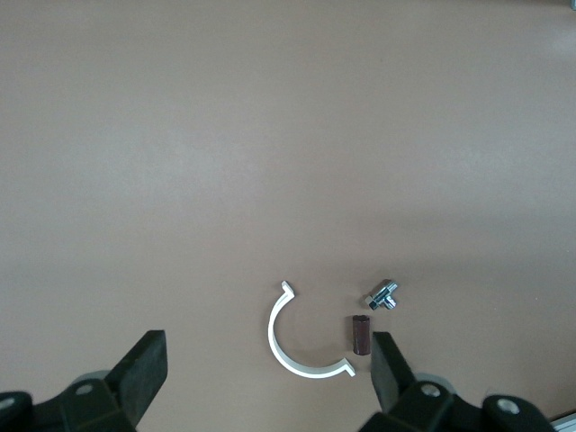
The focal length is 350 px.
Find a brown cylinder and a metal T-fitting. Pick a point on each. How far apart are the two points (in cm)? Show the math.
Brown cylinder: at (361, 321), depth ≈ 58.4 cm
Metal T-fitting: at (382, 297), depth ≈ 58.7 cm
Difference across the image ≈ 5.5 cm
Depth difference = 58.7 - 58.4 = 0.3 cm
Distance = sqrt(difference across the image^2 + depth difference^2) = sqrt(5.5^2 + 0.3^2) = 5.5 cm
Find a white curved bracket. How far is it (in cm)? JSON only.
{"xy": [304, 371], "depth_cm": 60.3}
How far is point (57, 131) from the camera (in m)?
0.590
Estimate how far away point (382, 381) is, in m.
0.135
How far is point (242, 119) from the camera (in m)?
0.583
